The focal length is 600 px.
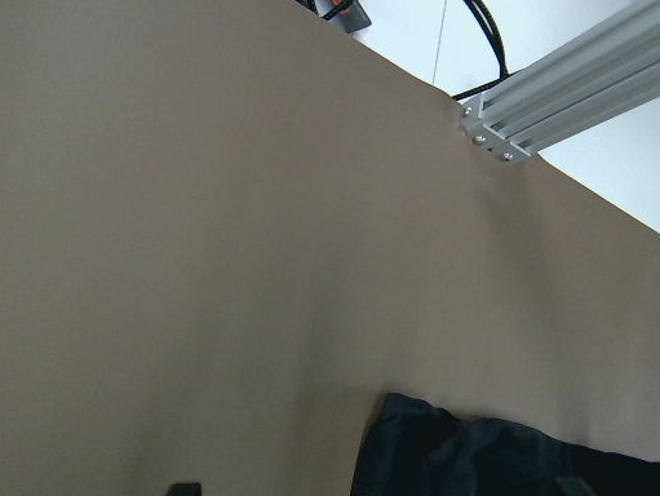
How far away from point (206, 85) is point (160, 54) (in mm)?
33

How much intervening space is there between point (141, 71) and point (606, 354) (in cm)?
45.5

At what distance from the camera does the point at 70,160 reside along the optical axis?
0.333m

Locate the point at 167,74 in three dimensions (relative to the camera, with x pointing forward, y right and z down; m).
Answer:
(0.383, -0.102, -0.109)

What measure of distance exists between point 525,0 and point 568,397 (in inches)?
20.47

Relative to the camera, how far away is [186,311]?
34.2 centimetres

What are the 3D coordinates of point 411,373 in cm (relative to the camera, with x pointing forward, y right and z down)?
(41.8, 5.7, 8.8)

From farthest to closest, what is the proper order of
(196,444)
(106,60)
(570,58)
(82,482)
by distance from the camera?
(570,58) > (106,60) > (196,444) > (82,482)

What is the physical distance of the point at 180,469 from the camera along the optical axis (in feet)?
1.023

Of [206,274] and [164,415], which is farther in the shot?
[206,274]

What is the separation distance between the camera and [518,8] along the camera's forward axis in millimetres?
763

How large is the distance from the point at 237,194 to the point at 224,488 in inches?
6.97

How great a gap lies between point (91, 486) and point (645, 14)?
16.88 inches

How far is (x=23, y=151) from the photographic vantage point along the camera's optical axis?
0.321 meters

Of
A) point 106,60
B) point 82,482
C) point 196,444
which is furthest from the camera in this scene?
point 106,60

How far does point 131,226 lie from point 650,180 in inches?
29.04

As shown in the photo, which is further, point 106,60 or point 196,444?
point 106,60

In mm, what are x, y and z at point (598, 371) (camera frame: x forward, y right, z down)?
(532, 239, 110)

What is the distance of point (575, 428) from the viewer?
49.4cm

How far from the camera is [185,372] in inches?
13.00

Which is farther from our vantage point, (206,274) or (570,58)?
(570,58)

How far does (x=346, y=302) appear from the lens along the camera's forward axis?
40.6 cm

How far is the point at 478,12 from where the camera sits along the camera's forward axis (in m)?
0.534
